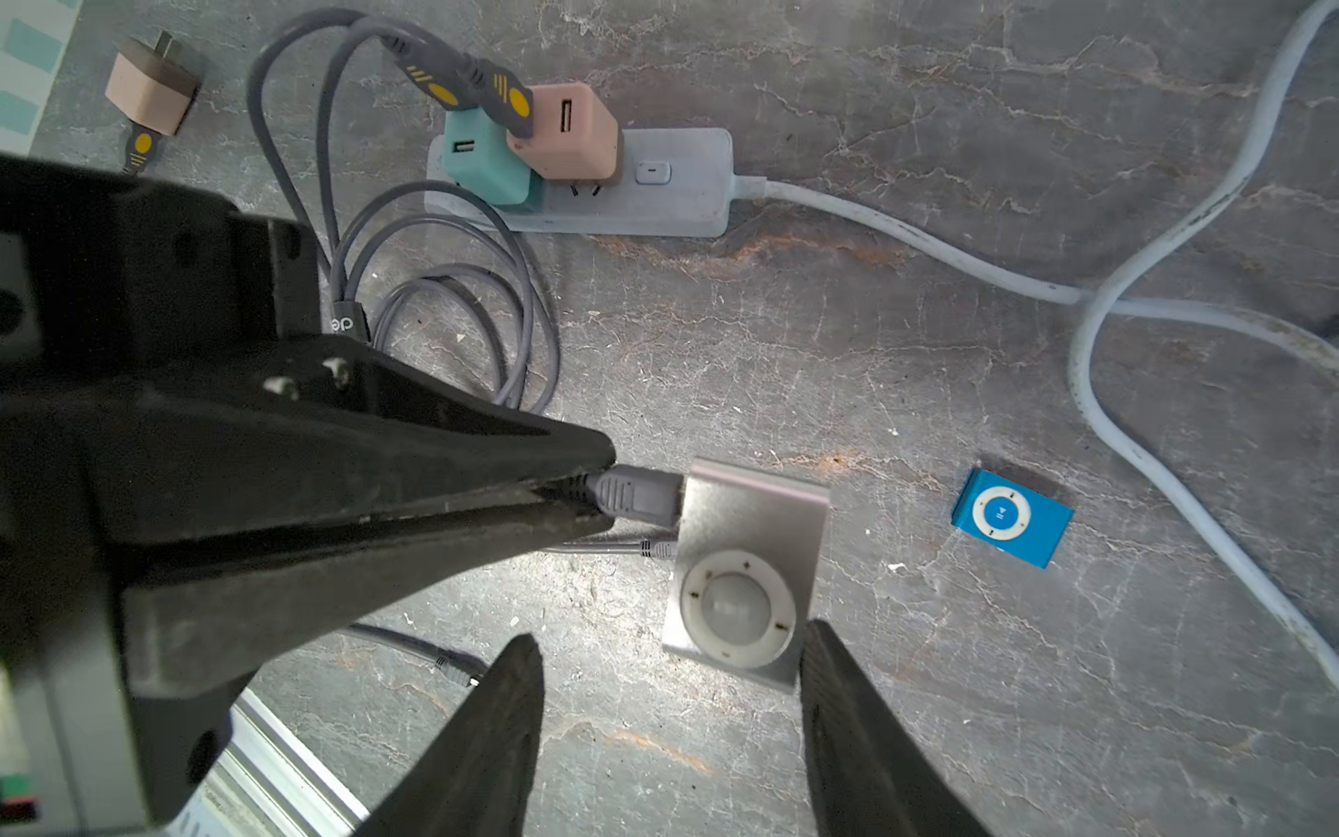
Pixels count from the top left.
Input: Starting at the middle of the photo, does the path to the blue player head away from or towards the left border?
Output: away from
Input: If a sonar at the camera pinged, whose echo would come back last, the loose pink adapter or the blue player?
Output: the loose pink adapter
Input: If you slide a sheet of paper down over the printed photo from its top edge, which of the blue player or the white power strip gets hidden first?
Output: the white power strip
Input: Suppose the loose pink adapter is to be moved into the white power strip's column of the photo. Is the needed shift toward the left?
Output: no
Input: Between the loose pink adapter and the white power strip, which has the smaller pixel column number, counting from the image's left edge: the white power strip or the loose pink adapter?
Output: the loose pink adapter
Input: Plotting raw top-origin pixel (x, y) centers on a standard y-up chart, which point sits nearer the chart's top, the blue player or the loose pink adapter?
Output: the blue player
